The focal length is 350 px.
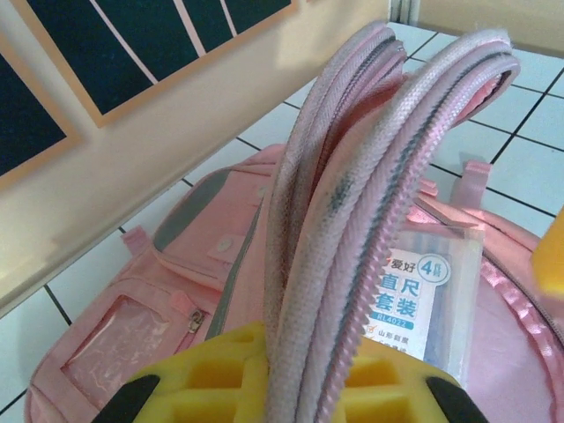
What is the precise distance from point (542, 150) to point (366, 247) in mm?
461

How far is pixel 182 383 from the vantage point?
64 millimetres

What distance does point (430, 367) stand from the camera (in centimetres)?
6.7

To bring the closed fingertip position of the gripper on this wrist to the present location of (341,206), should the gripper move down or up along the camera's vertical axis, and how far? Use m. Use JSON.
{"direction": "up", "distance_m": 0.035}

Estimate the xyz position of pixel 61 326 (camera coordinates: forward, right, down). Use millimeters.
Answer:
(355, -226, 116)

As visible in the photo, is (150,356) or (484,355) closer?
(484,355)

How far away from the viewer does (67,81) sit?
13.55 inches

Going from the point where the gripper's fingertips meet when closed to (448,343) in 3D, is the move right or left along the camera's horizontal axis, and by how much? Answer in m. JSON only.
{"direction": "right", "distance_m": 0.105}

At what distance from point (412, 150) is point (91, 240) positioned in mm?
450

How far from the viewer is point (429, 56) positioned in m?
0.56

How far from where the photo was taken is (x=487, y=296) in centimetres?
25.4

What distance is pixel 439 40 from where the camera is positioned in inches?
23.01

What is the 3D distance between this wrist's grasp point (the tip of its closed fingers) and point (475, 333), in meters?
0.20

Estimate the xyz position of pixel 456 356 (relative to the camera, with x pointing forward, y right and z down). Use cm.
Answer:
(21.4, 10.9, 8.9)

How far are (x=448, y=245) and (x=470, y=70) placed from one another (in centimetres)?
21.9

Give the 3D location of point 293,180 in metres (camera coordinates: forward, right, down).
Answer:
(0.080, 0.003, -0.008)

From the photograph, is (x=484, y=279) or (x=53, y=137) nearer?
(x=484, y=279)

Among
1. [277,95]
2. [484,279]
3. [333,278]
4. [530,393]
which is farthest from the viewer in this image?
[277,95]

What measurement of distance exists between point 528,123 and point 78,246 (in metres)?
0.58

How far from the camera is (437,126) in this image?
0.06 m

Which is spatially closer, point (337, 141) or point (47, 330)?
point (337, 141)

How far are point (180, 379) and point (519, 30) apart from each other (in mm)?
727

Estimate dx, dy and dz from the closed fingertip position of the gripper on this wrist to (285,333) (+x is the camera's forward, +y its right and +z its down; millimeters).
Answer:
(-37, -1, -15)

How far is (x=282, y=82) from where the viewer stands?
1.801 ft

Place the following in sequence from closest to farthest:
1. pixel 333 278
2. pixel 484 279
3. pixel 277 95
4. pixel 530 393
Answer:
pixel 333 278 → pixel 530 393 → pixel 484 279 → pixel 277 95

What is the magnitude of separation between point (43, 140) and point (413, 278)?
374 millimetres

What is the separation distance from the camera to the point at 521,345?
0.24 meters
